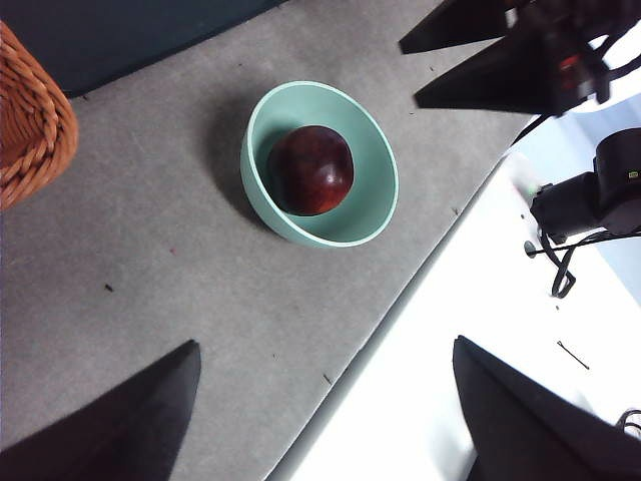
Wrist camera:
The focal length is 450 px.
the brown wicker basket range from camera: 8.5 inches
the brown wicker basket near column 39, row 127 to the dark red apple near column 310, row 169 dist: 6.0 inches
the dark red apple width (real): 2.4 inches
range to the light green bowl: 13.7 inches
